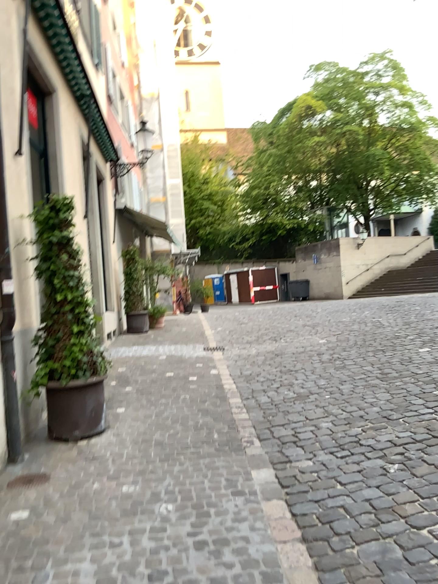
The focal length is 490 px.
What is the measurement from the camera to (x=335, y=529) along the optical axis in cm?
259

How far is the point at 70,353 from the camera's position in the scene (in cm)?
425

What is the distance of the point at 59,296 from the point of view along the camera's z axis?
4320 millimetres

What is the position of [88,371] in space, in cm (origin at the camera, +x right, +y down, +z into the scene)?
(-117, 73, 434)

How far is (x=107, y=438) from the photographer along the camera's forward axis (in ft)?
13.7

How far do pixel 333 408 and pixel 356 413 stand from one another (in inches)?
10.1

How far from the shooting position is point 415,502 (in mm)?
2750

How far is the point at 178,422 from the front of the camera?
14.7 feet

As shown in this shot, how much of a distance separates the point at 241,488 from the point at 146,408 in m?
2.02

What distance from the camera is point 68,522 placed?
9.20ft

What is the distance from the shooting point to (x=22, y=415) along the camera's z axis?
4336mm

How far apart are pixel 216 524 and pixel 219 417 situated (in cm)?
190

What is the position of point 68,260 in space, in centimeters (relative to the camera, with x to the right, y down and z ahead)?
(-137, -27, 440)

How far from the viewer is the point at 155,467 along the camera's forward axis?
3.51 meters

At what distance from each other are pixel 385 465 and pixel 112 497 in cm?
181

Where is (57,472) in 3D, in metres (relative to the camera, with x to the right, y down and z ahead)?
(-1.18, 1.32, 3.52)

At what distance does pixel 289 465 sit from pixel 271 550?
102 cm
